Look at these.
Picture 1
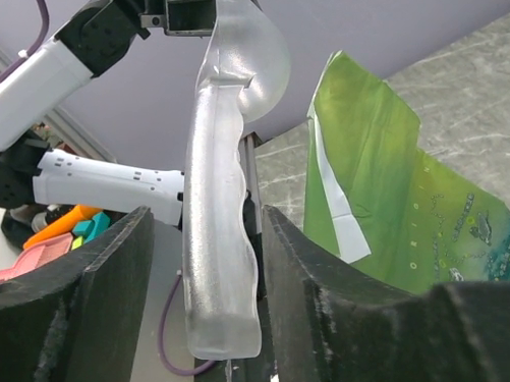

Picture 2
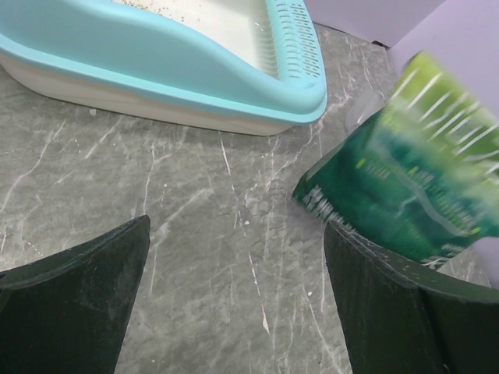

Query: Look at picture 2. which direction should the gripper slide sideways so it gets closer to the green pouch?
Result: right
